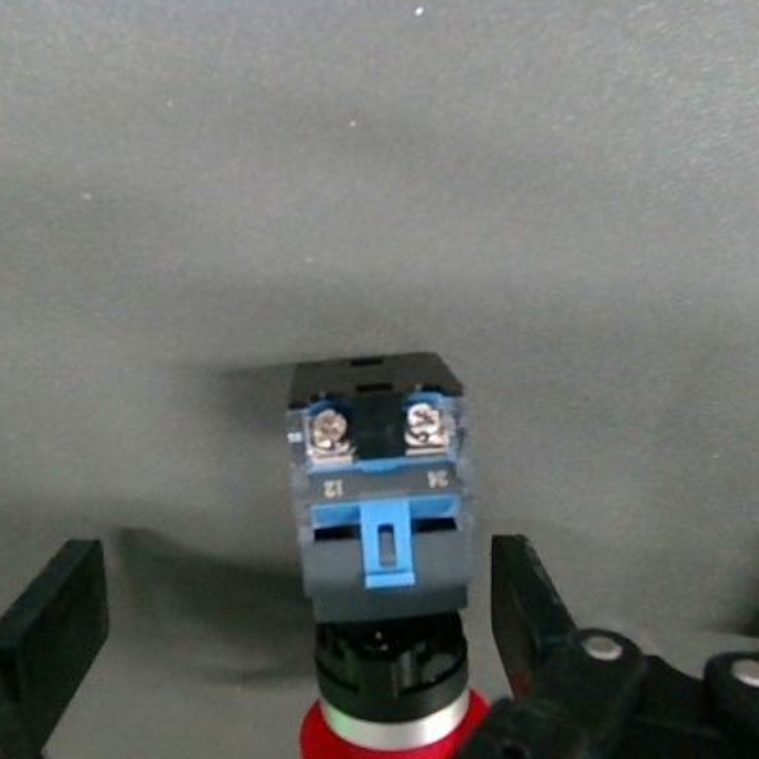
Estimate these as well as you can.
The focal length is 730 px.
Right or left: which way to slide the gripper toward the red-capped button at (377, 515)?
right
